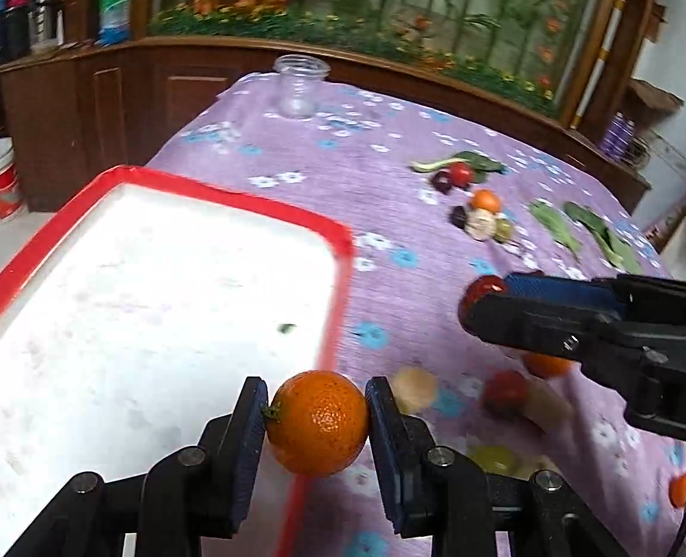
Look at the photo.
Query: Who's farther from the camera here, point (483, 454) or point (34, 164)?
Result: point (34, 164)
Query: Work out how far point (388, 53) is from point (135, 304). (Unit: millimeters) Just the number.
Result: 1347
Query: Say the depth of point (135, 304). (Unit: millimeters) Just the number.
Result: 199
